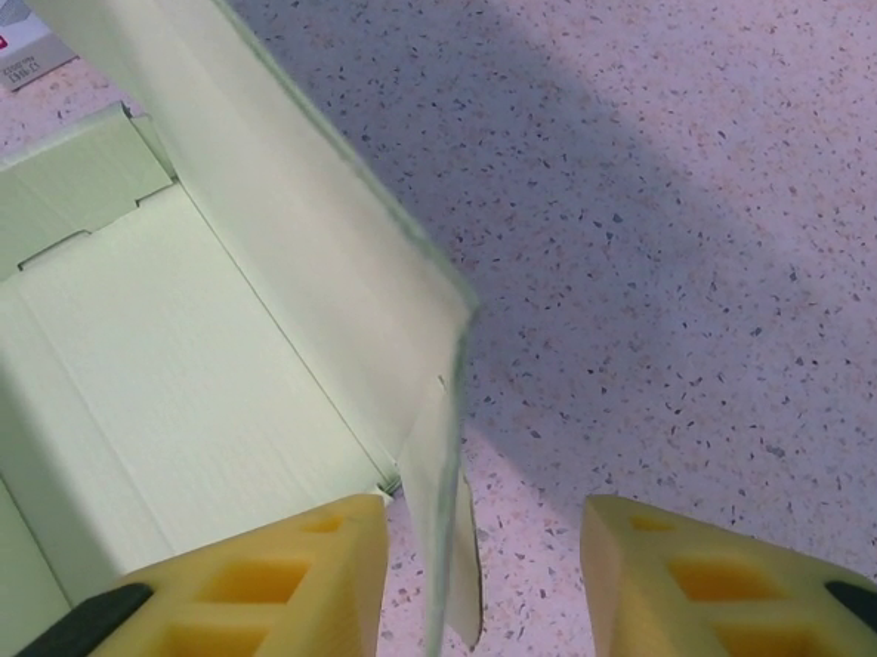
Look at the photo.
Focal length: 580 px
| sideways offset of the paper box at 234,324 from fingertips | 9.0 centimetres left |
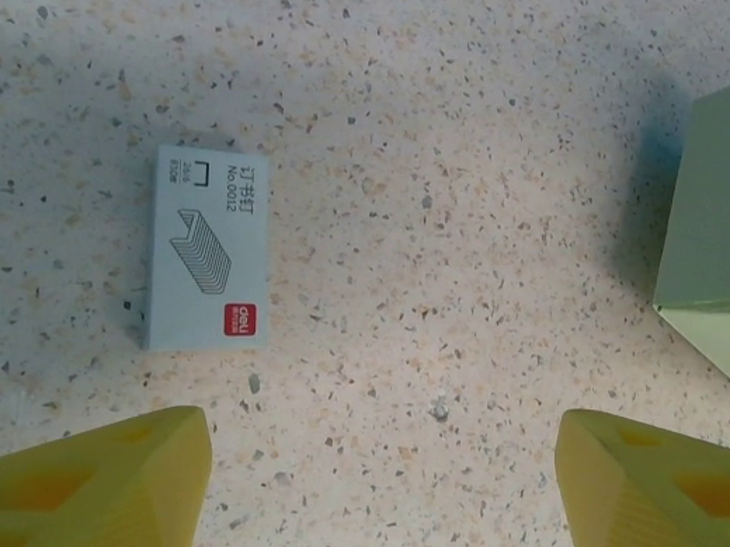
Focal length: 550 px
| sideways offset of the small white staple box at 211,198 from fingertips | 4.7 centimetres left |
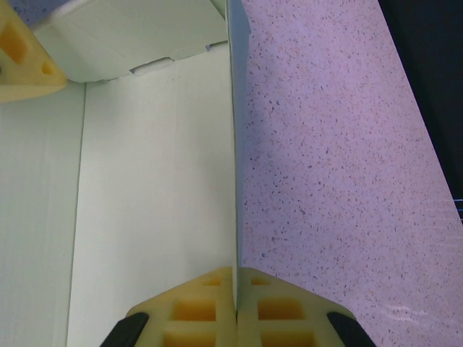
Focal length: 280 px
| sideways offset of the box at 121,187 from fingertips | 5.8 centimetres left |
